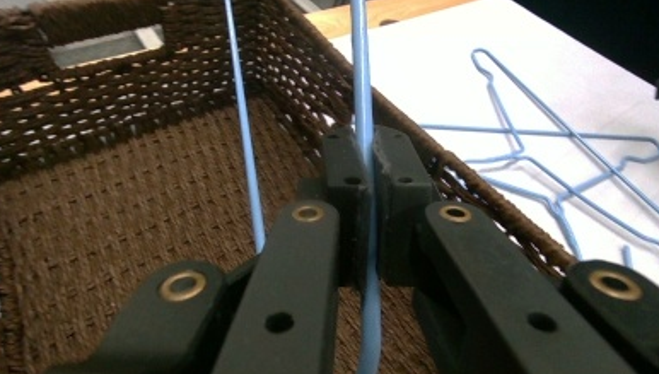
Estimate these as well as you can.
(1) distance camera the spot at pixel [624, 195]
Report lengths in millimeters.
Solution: It's 390 mm away.
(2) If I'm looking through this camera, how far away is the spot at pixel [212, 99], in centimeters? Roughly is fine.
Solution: Close to 38 cm.
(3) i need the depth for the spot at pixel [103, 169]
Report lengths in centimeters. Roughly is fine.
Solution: About 31 cm.
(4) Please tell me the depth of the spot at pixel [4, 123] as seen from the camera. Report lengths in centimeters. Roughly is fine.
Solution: Estimated at 28 cm.
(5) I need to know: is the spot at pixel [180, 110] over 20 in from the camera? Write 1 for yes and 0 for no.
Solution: 0
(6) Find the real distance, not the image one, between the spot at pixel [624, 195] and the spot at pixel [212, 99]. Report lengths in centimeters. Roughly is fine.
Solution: It comes to 45 cm.
